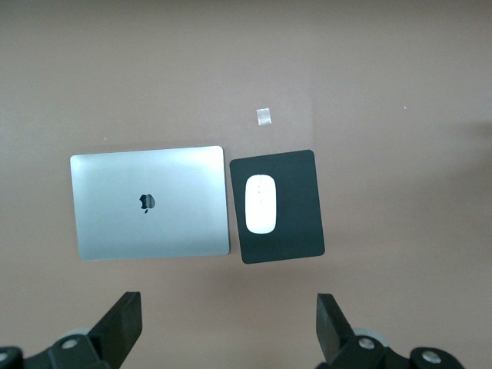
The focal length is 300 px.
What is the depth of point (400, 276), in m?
0.574
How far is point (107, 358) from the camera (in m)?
0.117
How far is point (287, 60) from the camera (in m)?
0.554
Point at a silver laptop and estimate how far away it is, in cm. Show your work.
Pixel: (152, 203)
Edge pixels: (75, 209), (225, 199)
Size in pixels = √((225 − 75)² + (209 − 199)²) = 150 px
Real size ≈ 30.0 cm
Depth = focal length × real size / size in pixels = 300 × 30.0 / 150 = 60.0 cm
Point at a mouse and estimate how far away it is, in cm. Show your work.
Pixel: (260, 196)
Edge pixels: (260, 174), (260, 234)
Size in pixels = 234 − 174 = 60 px
Real size ≈ 11.3 cm
Depth = focal length × real size / size in pixels = 300 × 11.3 / 60 = 56.5 cm
